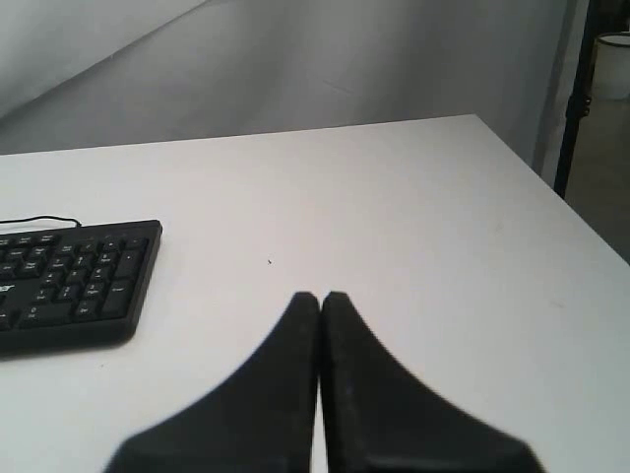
Work out how far the point at (240, 105) is from the camera's viewpoint.
Options: 88.0 centimeters | 131.6 centimeters
88.0 centimeters
How far from the camera would you say the point at (320, 424) is?
Options: 3.9 centimeters | 6.4 centimeters | 17.4 centimeters | 10.6 centimeters
10.6 centimeters
Say which is more distant from the camera: the point at (363, 118) or the point at (478, 357).
Options: the point at (478, 357) | the point at (363, 118)
the point at (363, 118)
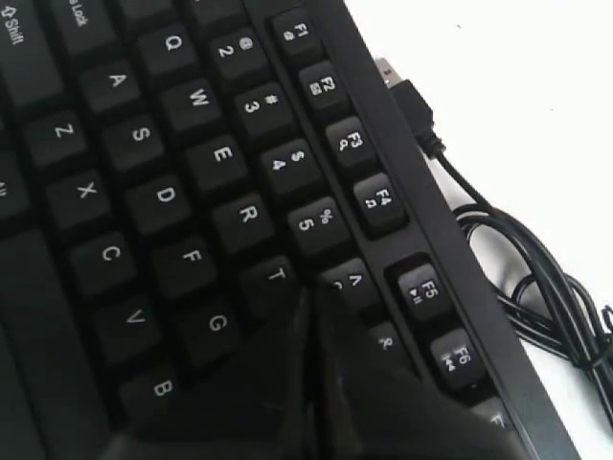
Work out how far the point at (81, 131) is from the camera's viewpoint.
Options: 13.5 centimeters | 19.5 centimeters | 9.4 centimeters
13.5 centimeters
How far from the camera would you say the point at (53, 275) is?
Options: 12.7 centimeters | 23.3 centimeters
12.7 centimeters
Say which is more distant from the camera: the point at (504, 354) or the point at (452, 142).
Options: the point at (452, 142) | the point at (504, 354)
the point at (452, 142)
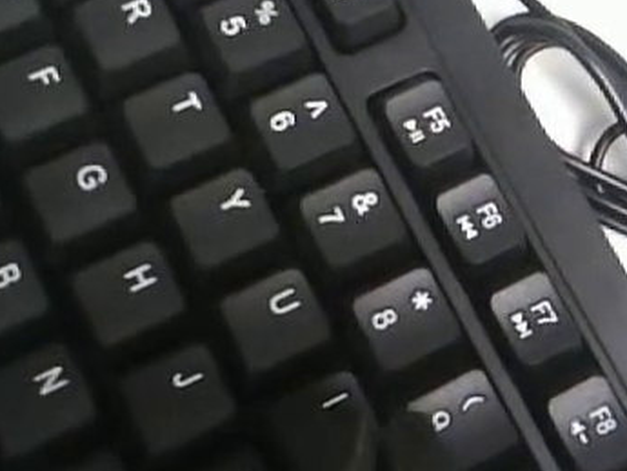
Work out how far the point at (39, 468) is from the camera's viewpoint.
Options: 22.0 centimeters | 9.2 centimeters | 14.2 centimeters | 33.9 centimeters
14.2 centimeters
How far from the camera would you say the point at (115, 4) is?
Options: 15.9 centimeters | 22.5 centimeters
15.9 centimeters
